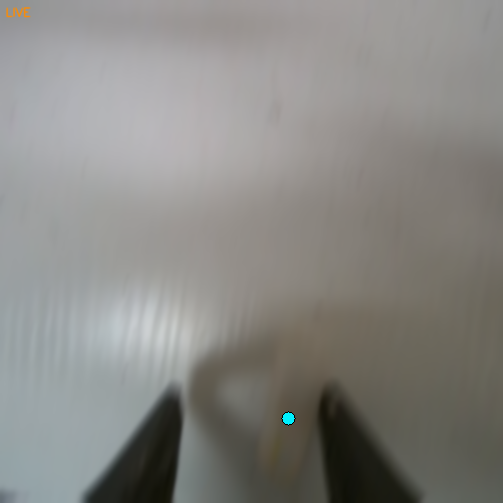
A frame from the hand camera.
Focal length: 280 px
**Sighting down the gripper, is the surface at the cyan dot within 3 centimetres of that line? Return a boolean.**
True

